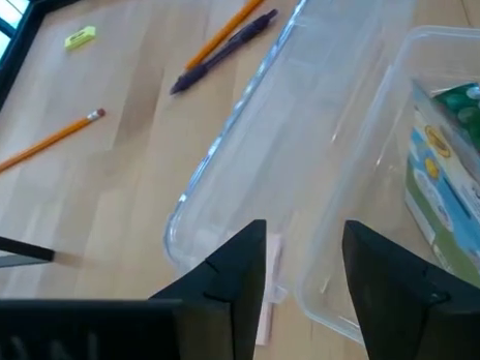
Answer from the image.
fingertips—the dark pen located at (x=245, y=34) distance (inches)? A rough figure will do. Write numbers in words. twelve inches
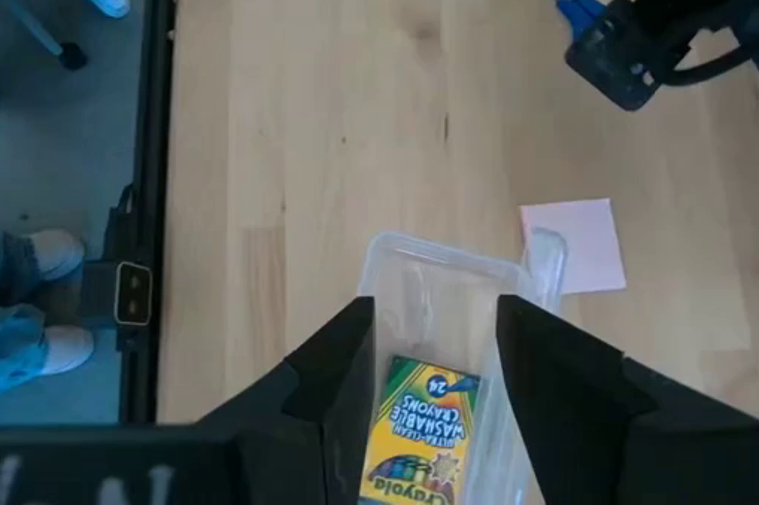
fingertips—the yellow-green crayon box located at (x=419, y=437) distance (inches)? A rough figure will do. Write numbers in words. ten inches
